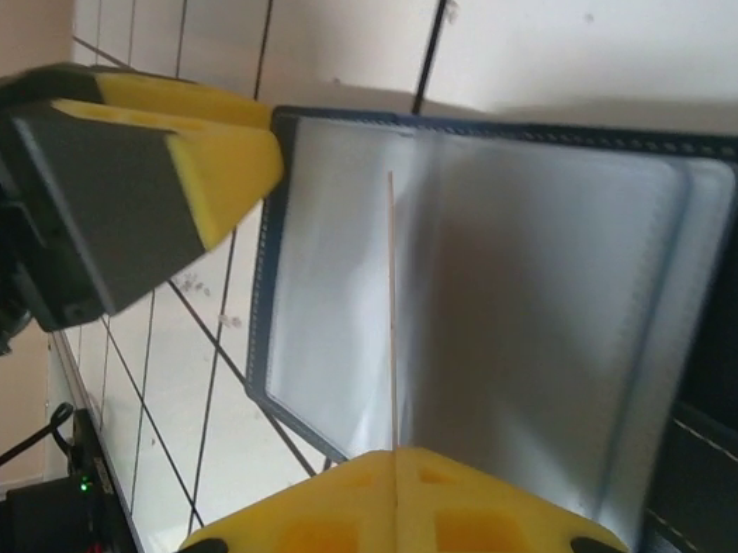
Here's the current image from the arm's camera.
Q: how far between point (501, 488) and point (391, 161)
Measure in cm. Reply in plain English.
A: Point (501, 488) and point (391, 161) sit about 9.2 cm from each other.
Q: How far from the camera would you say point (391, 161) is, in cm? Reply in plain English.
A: The depth of point (391, 161) is 14.4 cm.
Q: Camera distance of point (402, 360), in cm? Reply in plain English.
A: The z-distance from the camera to point (402, 360) is 14.5 cm.
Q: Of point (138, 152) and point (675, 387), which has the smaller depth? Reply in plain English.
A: Depth-wise, of point (138, 152) and point (675, 387), the nearer is point (675, 387).
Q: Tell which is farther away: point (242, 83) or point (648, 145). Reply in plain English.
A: Given point (242, 83) and point (648, 145), the farther one from the lens is point (242, 83).
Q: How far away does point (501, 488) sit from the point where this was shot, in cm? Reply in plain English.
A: The photo places point (501, 488) at a depth of 7.4 cm.
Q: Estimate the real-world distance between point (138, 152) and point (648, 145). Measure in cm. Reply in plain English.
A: The Euclidean distance from point (138, 152) to point (648, 145) measures 12.1 cm.
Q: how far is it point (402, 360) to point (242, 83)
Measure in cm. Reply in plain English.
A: A straight line from point (402, 360) to point (242, 83) would be 15.1 cm long.
